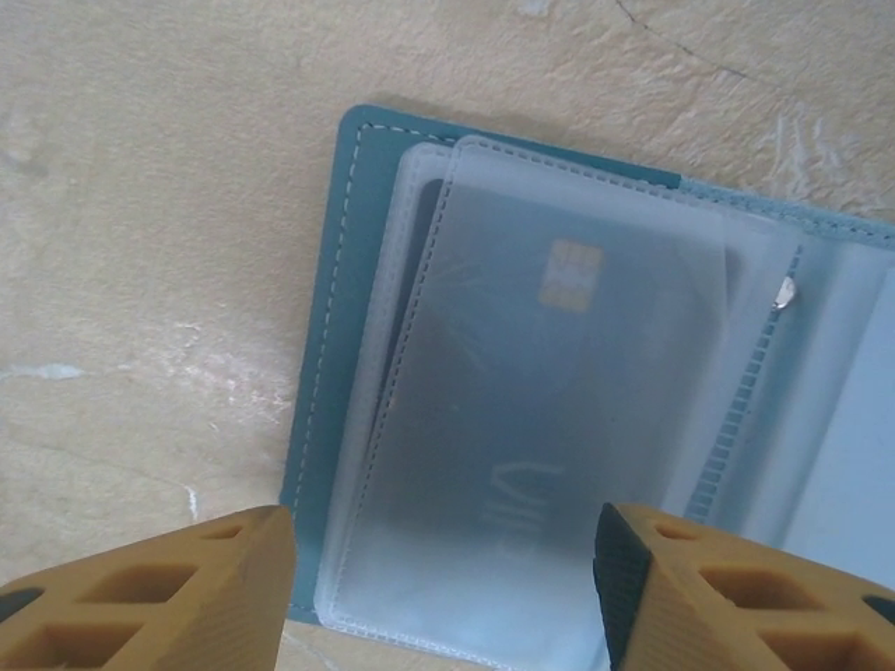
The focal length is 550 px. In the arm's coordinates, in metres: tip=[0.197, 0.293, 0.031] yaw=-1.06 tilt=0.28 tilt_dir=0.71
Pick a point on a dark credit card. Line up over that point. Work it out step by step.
Dark credit card: at (560, 406)
Where the gripper would land: (451, 500)
Offset right in the picture ≈ 0.019 m
Offset up in the picture ≈ 0.019 m
Picture right, in the arm's axes = (cos(yaw), sin(yaw)) = (cos(-1.06), sin(-1.06)) = (0.489, -0.872)
Picture up, in the arm's axes = (-sin(yaw), cos(yaw)) = (0.872, 0.489)
Move = offset right × picture right + offset up × picture up = 0.019 × (0.489, -0.872) + 0.019 × (0.872, 0.489) = (0.026, -0.007) m
Goal = tip + move = (0.197, 0.293) + (0.026, -0.007) = (0.223, 0.286) m
Length of the move = √(0.026² + (-0.007)²) = 0.027 m
Lined up before moving (within 0.02 m)? 0.027 ≥ 0.02, so no
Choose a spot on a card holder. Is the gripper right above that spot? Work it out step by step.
Card holder: at (325, 351)
Where the gripper would land: (451, 500)
Offset right in the picture ≈ -0.024 m
Offset up in the picture ≈ 0.028 m
Picture right, in the arm's axes = (cos(yaw), sin(yaw)) = (cos(-1.06), sin(-1.06)) = (0.489, -0.872)
Picture up, in the arm's axes = (-sin(yaw), cos(yaw)) = (0.872, 0.489)
Move = offset right × picture right + offset up × picture up = -0.024 × (0.489, -0.872) + 0.028 × (0.872, 0.489) = (0.013, 0.035) m
Goal = tip + move = (0.197, 0.293) + (0.013, 0.035) = (0.210, 0.328) m
Length of the move = √(0.013² + 0.035²) = 0.037 m
Lined up (within 0.02 m)? 0.037 ≥ 0.02, so no
